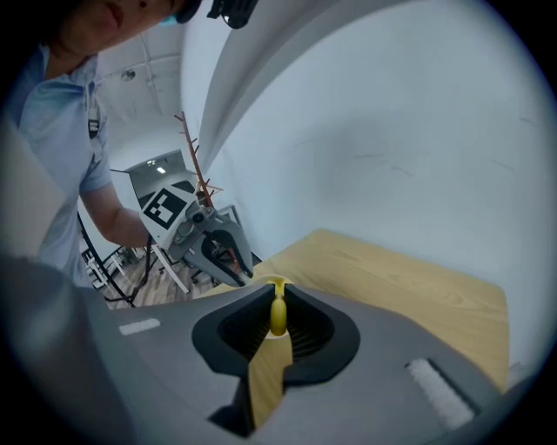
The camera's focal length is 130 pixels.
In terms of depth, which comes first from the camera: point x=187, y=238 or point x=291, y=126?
Point x=187, y=238.
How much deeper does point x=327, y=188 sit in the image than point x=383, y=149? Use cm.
Approx. 17.1 cm.
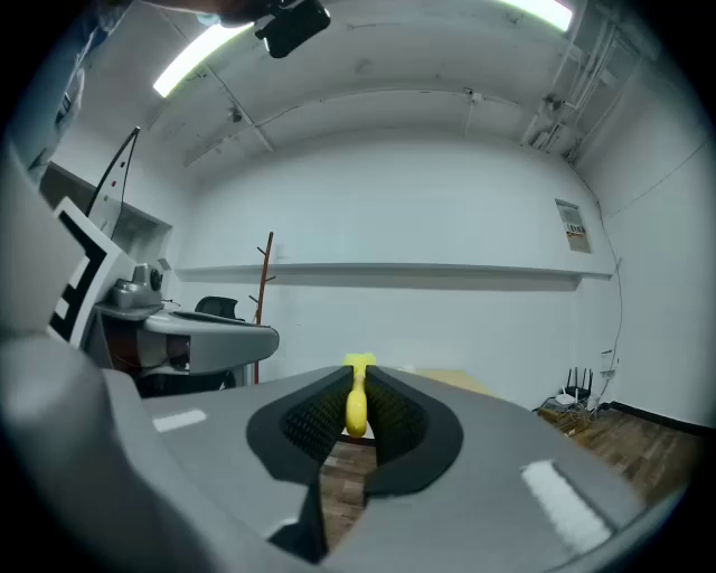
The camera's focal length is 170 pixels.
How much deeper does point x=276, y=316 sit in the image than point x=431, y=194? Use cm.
Approx. 21.9 cm.
